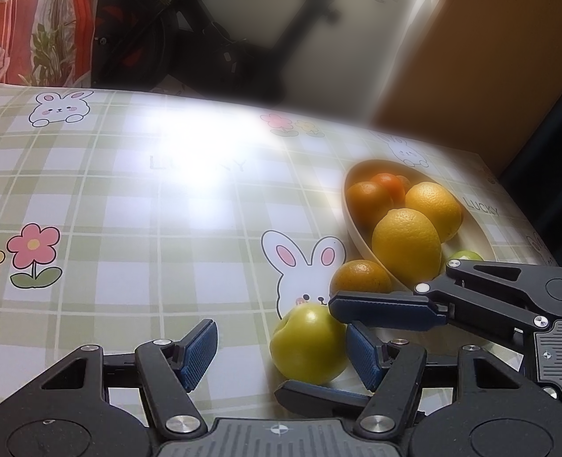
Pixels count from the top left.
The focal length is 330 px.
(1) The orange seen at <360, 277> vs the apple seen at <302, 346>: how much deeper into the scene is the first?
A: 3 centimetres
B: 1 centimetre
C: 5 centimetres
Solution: C: 5 centimetres
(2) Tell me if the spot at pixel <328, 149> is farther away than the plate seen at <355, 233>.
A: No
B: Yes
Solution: B: Yes
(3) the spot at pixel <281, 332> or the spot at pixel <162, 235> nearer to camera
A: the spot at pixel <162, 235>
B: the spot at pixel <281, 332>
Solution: B: the spot at pixel <281, 332>
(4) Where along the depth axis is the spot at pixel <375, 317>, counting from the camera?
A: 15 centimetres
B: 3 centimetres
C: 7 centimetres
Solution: A: 15 centimetres
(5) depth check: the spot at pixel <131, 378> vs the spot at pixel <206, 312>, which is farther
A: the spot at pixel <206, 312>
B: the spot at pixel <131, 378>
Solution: A: the spot at pixel <206, 312>
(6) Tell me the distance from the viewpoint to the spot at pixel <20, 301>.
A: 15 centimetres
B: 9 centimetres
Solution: A: 15 centimetres
